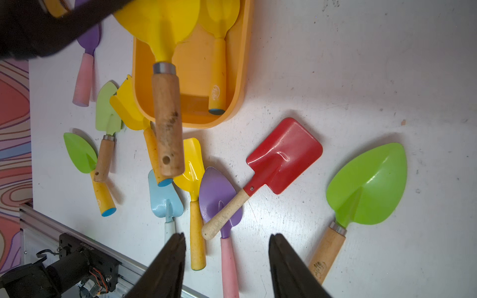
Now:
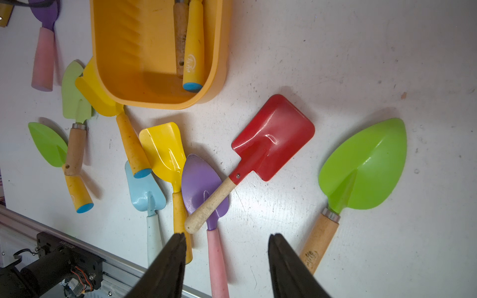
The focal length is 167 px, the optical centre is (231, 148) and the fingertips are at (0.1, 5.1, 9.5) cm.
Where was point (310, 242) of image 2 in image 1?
[318, 253]
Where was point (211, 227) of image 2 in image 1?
[224, 235]
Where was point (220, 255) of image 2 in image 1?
[232, 262]
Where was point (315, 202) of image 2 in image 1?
[323, 215]
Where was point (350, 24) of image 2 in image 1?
[354, 60]
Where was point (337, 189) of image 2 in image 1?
[343, 204]
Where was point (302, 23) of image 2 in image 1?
[311, 57]
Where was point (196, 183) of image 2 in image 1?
[212, 193]
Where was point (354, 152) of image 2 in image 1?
[359, 171]
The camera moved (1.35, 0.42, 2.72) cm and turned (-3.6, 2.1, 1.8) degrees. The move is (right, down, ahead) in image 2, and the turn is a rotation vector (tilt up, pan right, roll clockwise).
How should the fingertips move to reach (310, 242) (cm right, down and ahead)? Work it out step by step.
Same point in image 1: (318, 253)
Lens distortion: small
Corrected for the turn = (318, 253) rotated by (3.6, -2.1, -1.8) degrees = (310, 235)
Disparity in y = 235 - 242 = -7 px, too small to triangulate
Estimated depth ≈ 20.4 cm
Right of the camera ≈ 9.8 cm
Down from the camera ≈ 10.7 cm
Offset = (right, down, depth) - fingertips = (9.8, 10.7, 20.4) - (0.1, 5.1, 9.5) = (9.7, 5.6, 10.9) cm
Between the fingers? no
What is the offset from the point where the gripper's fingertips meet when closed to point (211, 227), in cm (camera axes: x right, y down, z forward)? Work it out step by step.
Same point in image 1: (224, 235)
Lens distortion: small
Corrected for the turn = (224, 235) rotated by (3.6, -2.1, -1.8) degrees = (221, 222)
Disparity in x = 221 - 211 = 10 px
Pixels from centre = 221 - 231 = -10 px
Depth = (focal length × move right - pixels from centre × move ahead) / disparity = (167 × 1.35 - (-10) × 2.72) / 10 = (225.45 - (-27.2)) / 10 = 252.65 / 10 = 25.3 cm
Right of the camera ≈ -3.0 cm
Down from the camera ≈ 11.1 cm
Offset = (right, down, depth) - fingertips = (-3.0, 11.1, 25.3) - (0.1, 5.1, 9.5) = (-3.1, 6.0, 15.8) cm
Between the fingers? no
